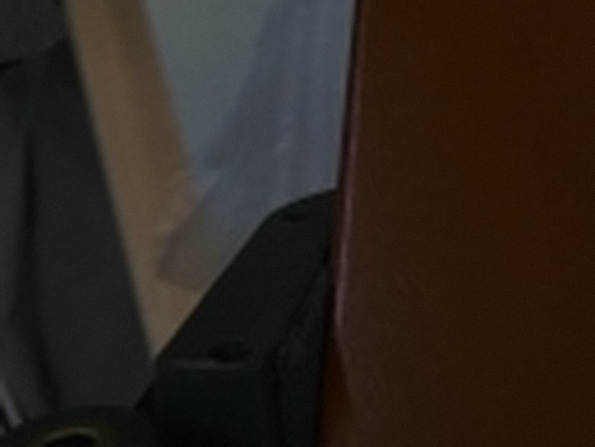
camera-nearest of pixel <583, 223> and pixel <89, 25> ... Pixel <583, 223>
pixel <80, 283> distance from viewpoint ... 15.0 inches
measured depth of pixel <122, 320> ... 14.6 inches
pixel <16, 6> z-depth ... 53.8 inches
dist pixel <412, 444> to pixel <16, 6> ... 53.6 inches
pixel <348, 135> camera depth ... 3.7 inches
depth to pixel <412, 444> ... 3.2 inches
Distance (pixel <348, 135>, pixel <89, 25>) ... 8.9 inches
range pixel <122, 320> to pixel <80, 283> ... 0.9 inches
